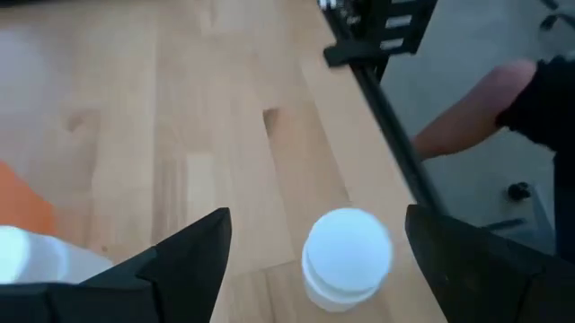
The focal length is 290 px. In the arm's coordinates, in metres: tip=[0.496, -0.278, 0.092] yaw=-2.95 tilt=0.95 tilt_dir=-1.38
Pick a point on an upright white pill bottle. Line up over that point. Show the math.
Upright white pill bottle: at (346, 256)
Spot straight below the gripper: (313, 233)
Offset right in the picture ≈ 0.013 m
Offset up in the picture ≈ -0.010 m
Picture right, in the arm's axes = (cos(yaw), sin(yaw)) = (cos(-2.95), sin(-2.95)) = (-0.982, -0.190)
Picture up, in the arm's axes = (-sin(yaw), cos(yaw)) = (0.190, -0.982)
Move = offset right × picture right + offset up × picture up = 0.013 × (-0.982, -0.190) + (-0.010) × (0.190, -0.982) = (-0.015, 0.007) m
New position = tip + move = (0.496, -0.278) + (-0.015, 0.007) = (0.481, -0.271) m
Length of the move = √((-0.015)² + 0.007²) = 0.017 m
Lined up before the move (within 0.02 m)? 0.017 < 0.02, so yes
